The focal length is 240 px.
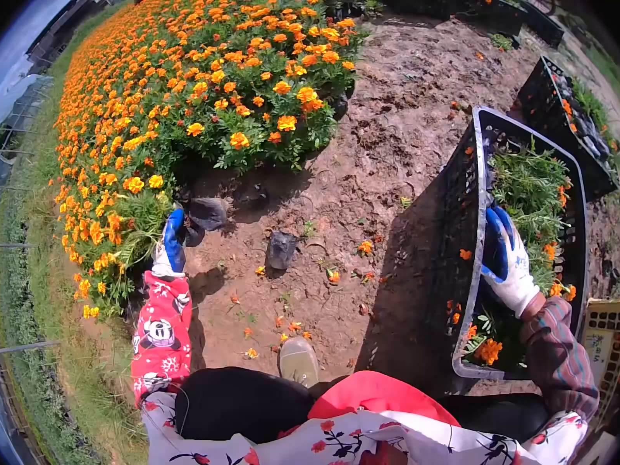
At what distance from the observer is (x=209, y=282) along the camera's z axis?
24.17 inches

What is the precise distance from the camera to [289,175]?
0.64 m

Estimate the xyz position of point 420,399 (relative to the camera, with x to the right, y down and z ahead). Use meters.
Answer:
(0.181, 0.263, 0.280)

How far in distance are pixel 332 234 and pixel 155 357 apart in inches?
18.83

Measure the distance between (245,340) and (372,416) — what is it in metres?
0.43

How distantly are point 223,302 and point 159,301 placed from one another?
288 millimetres

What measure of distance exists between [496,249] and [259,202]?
21.92 inches

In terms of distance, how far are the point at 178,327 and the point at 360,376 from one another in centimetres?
32.3

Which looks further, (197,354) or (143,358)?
(197,354)

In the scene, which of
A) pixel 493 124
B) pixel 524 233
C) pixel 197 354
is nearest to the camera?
pixel 524 233

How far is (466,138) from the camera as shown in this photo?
388 millimetres

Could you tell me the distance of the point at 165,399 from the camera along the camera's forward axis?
217 millimetres

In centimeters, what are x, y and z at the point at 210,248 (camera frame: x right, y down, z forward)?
(-28.2, 4.4, 63.7)

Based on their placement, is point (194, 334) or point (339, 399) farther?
point (194, 334)

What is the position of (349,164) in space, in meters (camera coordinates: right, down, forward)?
(0.107, -0.184, 0.623)

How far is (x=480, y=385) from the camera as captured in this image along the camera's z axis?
1.389ft

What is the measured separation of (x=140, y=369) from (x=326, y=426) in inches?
11.44

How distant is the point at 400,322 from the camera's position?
0.51 m

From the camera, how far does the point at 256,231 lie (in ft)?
2.06

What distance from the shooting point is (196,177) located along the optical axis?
0.65m

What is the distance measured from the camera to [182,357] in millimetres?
330

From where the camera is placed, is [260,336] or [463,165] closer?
[463,165]

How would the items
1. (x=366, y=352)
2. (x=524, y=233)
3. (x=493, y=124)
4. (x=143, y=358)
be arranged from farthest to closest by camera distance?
1. (x=366, y=352)
2. (x=493, y=124)
3. (x=524, y=233)
4. (x=143, y=358)
